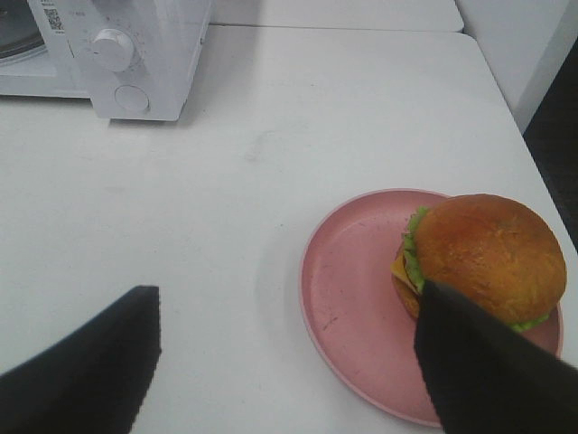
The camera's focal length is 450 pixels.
<question>The pink plate near <348, 308>: how far in front of the fingers, along the direction the hand points? Answer in a sentence.</question>
<answer>The along-axis distance from the fingertips to the pink plate near <348, 308> works out to 8.8 inches.</answer>
<question>In a straight line, how far is the burger near <488, 258> from the fingertips? Answer in a sentence.</question>
<answer>The straight-line distance between the gripper tips and the burger near <488, 258> is 9.1 inches.</answer>
<question>gripper has to go left to reach the pink plate near <348, 308>? Reply YES or NO.</question>
<answer>NO</answer>
